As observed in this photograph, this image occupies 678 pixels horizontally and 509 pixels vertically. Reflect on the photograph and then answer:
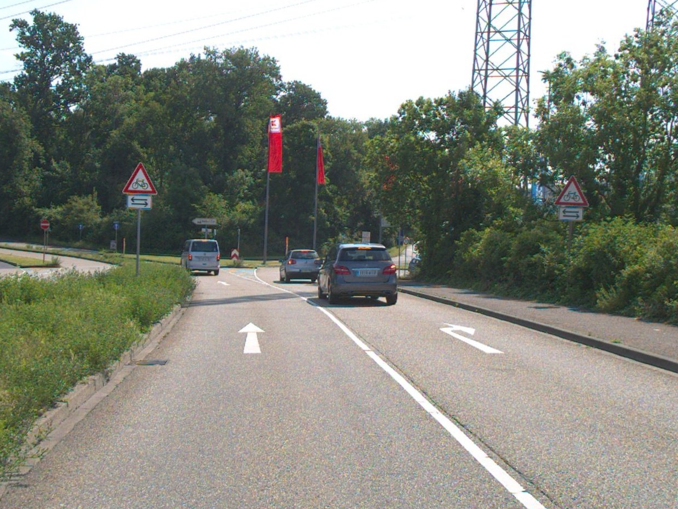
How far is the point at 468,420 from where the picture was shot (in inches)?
329

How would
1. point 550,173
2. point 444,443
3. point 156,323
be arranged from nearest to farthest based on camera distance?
point 444,443 → point 156,323 → point 550,173

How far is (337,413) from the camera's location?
28.5 ft

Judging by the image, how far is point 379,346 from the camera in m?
14.4

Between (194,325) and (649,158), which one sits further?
(649,158)

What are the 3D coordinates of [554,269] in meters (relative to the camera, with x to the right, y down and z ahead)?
(5.60, 0.38, 23.59)

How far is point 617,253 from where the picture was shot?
1976 centimetres

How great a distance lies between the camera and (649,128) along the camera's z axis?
27.5 metres

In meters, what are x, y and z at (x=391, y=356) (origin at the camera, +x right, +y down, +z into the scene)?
(0.76, 1.41, 13.09)

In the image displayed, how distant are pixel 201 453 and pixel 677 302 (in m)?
13.8

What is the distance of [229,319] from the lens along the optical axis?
20057 mm

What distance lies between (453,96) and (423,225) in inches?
233

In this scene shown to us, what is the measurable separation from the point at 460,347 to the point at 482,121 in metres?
26.7

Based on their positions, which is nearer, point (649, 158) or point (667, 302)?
point (667, 302)

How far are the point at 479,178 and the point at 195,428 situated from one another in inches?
1133

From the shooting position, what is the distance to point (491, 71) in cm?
4494

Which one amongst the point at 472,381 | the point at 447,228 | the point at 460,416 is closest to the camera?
the point at 460,416

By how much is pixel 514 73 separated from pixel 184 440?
139 ft

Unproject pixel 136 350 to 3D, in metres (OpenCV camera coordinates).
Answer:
(-2.64, 1.20, 11.46)

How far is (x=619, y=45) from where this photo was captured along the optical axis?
3021 cm

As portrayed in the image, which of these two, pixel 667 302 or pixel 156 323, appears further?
pixel 667 302

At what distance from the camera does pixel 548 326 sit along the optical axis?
1663 centimetres

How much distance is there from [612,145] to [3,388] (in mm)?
22165
